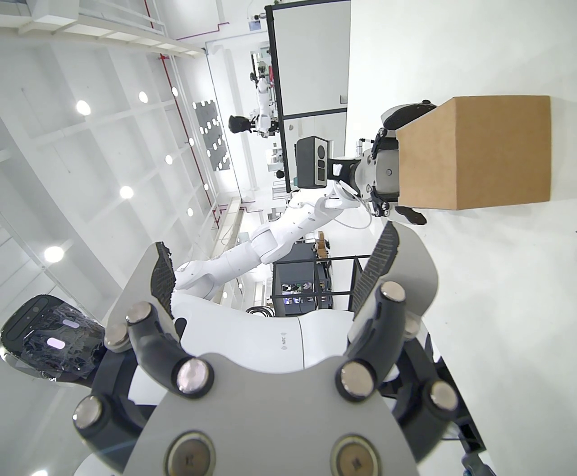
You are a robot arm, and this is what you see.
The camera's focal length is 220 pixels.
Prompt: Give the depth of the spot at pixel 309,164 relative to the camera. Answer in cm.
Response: Maybe 27.8 cm.

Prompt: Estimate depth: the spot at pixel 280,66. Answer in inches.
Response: Looks like 30.7 in.

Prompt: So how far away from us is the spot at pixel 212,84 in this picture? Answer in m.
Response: Maybe 6.001 m.

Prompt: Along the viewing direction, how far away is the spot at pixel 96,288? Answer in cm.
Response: Roughly 361.6 cm.

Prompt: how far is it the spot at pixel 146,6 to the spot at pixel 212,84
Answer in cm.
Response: It's about 215.3 cm.

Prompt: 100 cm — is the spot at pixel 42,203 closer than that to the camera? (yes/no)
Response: No.

